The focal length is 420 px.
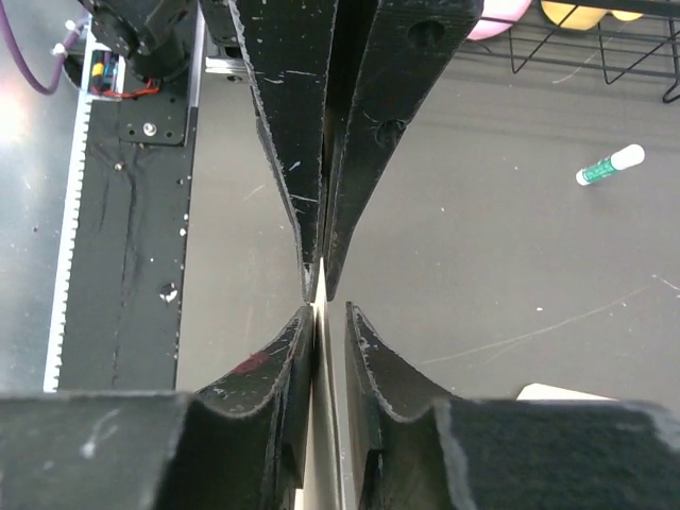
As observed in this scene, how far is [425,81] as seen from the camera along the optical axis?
101mm

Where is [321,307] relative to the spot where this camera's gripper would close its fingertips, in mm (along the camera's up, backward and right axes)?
(2, -4, -3)

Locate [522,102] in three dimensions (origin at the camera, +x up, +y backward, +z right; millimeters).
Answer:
(193, -510, 225)

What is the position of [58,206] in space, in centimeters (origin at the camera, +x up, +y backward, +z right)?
(5.5, -43.7, -29.8)

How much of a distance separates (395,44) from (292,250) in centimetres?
37.7

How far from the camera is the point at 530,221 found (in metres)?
0.492

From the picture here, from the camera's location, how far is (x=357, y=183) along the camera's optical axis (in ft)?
0.419

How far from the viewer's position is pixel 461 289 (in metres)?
0.474

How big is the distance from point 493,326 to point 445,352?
63 millimetres

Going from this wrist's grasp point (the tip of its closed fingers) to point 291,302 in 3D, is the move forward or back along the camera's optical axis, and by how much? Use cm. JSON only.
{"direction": "forward", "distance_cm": 30.5}

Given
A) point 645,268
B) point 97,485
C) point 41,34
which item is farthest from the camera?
point 645,268

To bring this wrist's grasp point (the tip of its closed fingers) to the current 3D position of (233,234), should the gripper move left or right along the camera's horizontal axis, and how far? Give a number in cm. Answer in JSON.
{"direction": "left", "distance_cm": 11.3}

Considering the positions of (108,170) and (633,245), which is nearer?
(108,170)

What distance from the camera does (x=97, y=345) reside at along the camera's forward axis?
1.393 feet

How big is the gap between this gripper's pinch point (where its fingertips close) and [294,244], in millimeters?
318

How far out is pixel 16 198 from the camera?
1.422 feet

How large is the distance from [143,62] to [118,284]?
230 millimetres

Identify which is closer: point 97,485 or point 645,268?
point 97,485

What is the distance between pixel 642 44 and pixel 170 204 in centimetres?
62.6

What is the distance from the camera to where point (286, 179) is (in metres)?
0.125

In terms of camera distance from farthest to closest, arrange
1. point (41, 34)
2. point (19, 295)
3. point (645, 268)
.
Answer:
point (645, 268), point (41, 34), point (19, 295)

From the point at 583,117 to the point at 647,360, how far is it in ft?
0.998

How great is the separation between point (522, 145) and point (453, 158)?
9.0 cm

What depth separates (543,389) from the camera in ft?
1.536

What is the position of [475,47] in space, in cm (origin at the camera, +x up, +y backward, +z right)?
(26.2, -51.2, 16.8)

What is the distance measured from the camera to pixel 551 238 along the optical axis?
1.615ft
